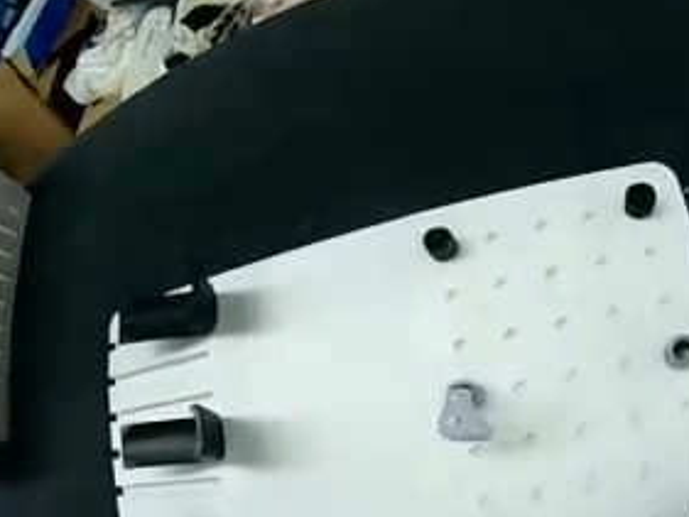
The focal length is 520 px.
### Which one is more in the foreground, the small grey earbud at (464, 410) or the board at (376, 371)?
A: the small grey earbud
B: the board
A

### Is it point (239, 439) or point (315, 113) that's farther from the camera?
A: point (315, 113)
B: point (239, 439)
A

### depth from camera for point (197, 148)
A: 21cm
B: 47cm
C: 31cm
C

